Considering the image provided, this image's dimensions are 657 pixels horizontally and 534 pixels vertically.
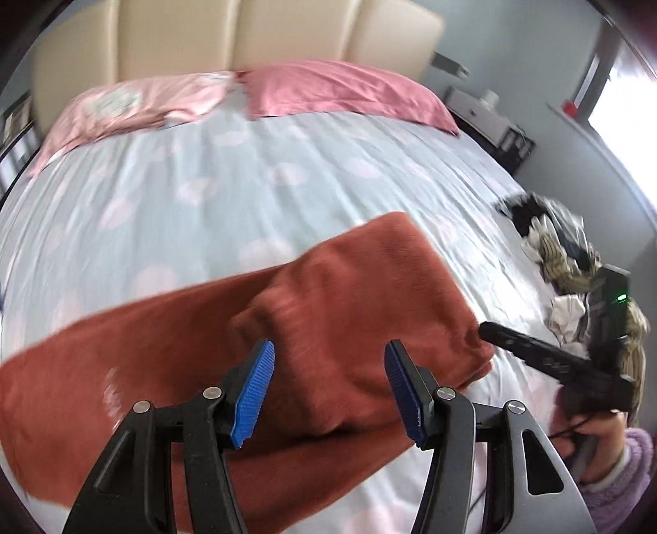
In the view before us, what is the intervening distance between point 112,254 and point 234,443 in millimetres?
336

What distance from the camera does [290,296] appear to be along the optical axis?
194 millimetres

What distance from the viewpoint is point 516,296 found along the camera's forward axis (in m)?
0.348

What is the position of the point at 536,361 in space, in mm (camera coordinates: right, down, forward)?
(154, 61, 134)

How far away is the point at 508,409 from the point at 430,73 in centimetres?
153.3

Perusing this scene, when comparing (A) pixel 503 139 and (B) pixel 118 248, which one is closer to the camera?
(B) pixel 118 248

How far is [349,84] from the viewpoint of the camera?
582 mm

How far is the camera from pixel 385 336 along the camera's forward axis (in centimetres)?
20.5

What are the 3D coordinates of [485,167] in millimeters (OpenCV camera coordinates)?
(500, -356, 638)

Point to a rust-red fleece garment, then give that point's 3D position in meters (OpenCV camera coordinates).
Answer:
(349, 287), at (0.018, 0.008, 0.215)

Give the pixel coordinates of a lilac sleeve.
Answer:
(634,472)

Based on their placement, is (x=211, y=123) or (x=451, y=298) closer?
(x=451, y=298)

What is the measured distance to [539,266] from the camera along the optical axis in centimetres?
41.7

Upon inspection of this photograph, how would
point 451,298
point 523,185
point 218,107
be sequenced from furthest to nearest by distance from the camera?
point 523,185
point 218,107
point 451,298

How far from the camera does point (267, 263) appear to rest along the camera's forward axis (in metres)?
0.293

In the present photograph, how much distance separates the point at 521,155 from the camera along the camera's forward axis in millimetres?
1025

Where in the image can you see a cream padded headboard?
(246, 32)

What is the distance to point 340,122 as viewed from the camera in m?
0.561

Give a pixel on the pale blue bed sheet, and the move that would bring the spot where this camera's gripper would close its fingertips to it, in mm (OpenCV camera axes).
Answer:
(287, 173), offset (-69, -211, 263)

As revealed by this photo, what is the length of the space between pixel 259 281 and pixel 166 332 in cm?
10.3

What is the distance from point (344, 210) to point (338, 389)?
26.7 centimetres
